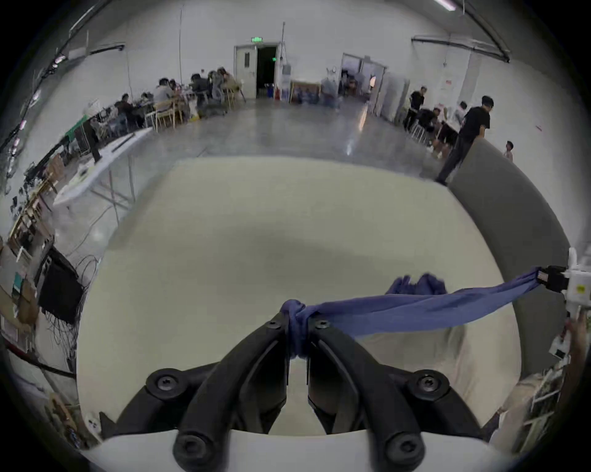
(1) Tell me if the point at (188, 195) is farther away than the point at (240, 125). Return a boolean.
Solution: false
(2) Straight-line distance, the point at (256, 119) to the point at (188, 195)?
Solution: The distance is about 327 centimeters.
(3) which is nearer, the point at (256, 119) or the point at (258, 176)
Solution: The point at (258, 176), I think.
(4) Depth to the point at (397, 104), please.
Solution: 406 centimeters from the camera.
(5) Which is closer to the camera if you compare the point at (356, 127) and the point at (262, 197)?
Solution: It looks like the point at (262, 197) is nearer.
(6) Give me the direct distance from the point at (240, 125) to the point at (262, 197).
Solution: Just about 292 centimeters.
